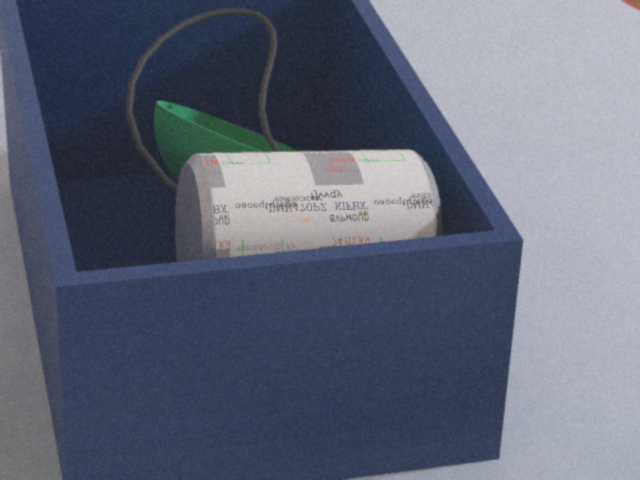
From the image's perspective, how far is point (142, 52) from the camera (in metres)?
0.978

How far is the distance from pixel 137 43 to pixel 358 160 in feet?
0.770

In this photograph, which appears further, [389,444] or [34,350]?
[34,350]

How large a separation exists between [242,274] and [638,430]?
228 mm

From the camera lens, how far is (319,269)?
72.8cm

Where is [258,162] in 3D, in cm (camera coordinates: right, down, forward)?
(-2.7, -3.5, 77.5)

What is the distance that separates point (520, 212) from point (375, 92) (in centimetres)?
13.1

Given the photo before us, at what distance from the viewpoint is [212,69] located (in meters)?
0.994

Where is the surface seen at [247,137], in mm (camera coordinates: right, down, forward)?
(-40, -57, 959)

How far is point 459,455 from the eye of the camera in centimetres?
80.1

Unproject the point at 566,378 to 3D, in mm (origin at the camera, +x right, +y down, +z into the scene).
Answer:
(123, 69, 864)

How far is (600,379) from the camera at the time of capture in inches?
34.03

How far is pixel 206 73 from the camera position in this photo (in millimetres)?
994

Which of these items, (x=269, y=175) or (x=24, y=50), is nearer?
(x=269, y=175)

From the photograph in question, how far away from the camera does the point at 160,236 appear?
3.154ft

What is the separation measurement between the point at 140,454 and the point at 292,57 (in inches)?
12.69

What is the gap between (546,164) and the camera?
105.3 cm

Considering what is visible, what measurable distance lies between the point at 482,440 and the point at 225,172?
172 millimetres

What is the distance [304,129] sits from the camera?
1.029 meters

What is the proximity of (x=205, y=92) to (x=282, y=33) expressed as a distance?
0.056 metres
